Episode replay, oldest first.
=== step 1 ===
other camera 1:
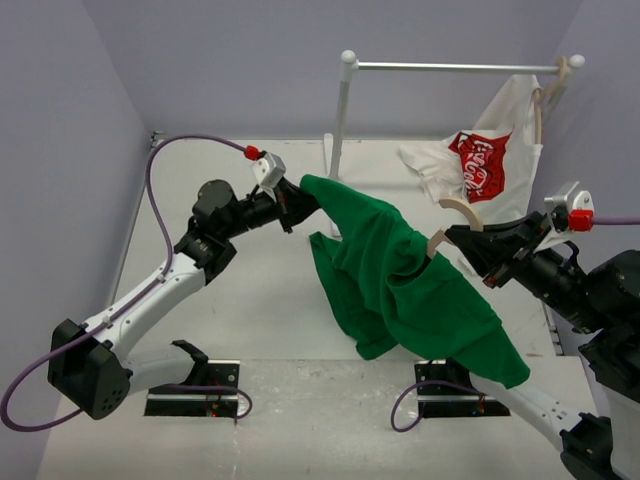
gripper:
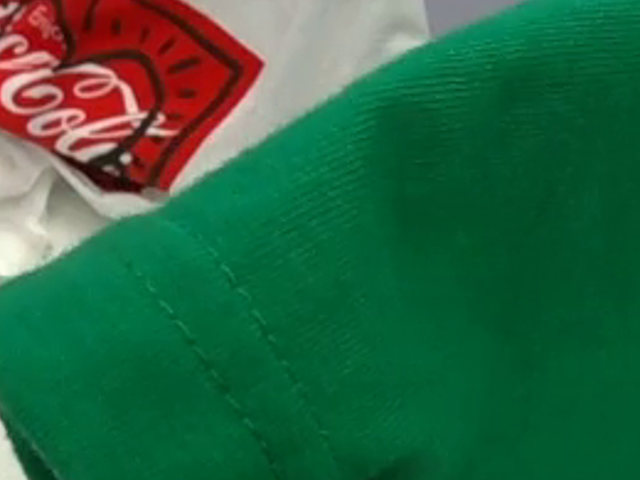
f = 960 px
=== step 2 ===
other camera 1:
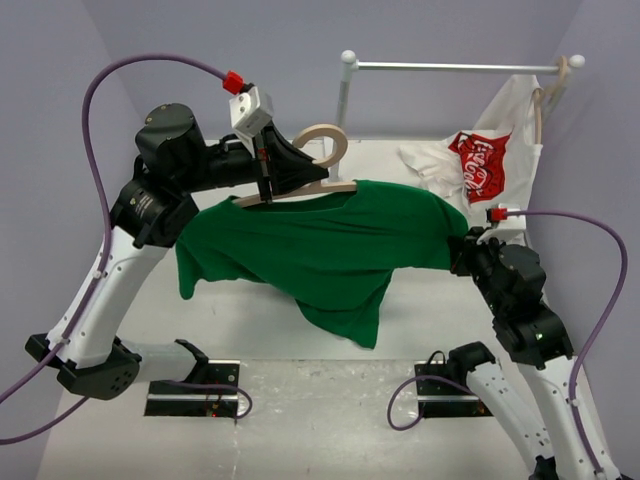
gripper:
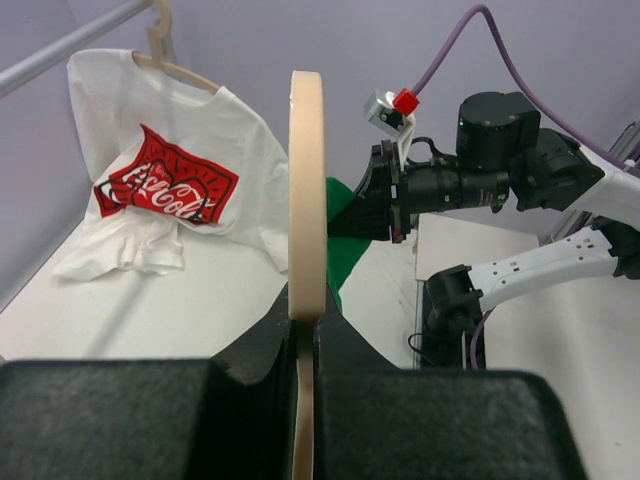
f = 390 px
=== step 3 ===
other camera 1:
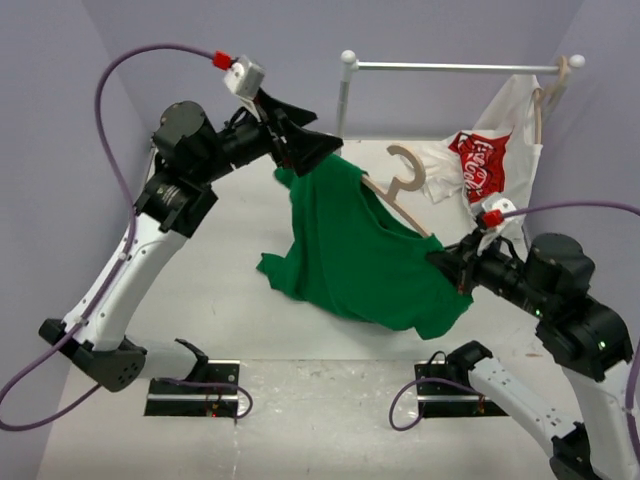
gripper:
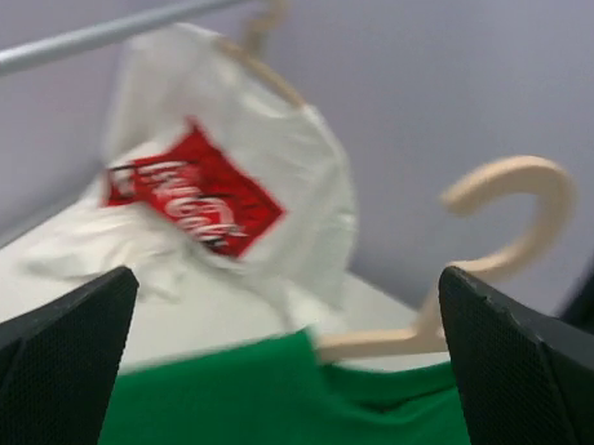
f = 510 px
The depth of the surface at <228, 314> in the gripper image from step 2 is 69.5 cm.
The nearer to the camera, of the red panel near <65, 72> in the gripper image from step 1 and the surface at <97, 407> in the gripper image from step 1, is the surface at <97, 407> in the gripper image from step 1.
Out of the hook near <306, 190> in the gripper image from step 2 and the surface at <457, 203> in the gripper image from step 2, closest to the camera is the hook near <306, 190> in the gripper image from step 2.
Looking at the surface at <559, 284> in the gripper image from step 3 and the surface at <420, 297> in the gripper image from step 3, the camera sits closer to the surface at <559, 284> in the gripper image from step 3.
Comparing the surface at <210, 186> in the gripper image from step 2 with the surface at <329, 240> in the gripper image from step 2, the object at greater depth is the surface at <210, 186> in the gripper image from step 2.
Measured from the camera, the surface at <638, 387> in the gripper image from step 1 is 14.7 cm away.
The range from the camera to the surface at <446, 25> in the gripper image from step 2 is 61.8 cm.
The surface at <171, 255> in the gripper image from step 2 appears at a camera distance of 74.5 cm.
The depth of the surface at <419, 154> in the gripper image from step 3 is 77.3 cm.
